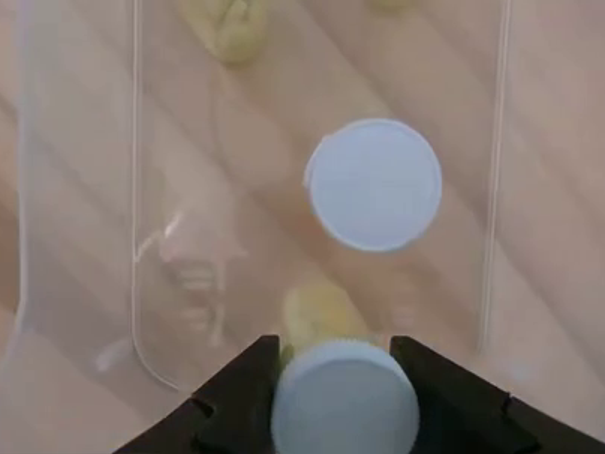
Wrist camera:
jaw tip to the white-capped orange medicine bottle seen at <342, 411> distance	2.8cm
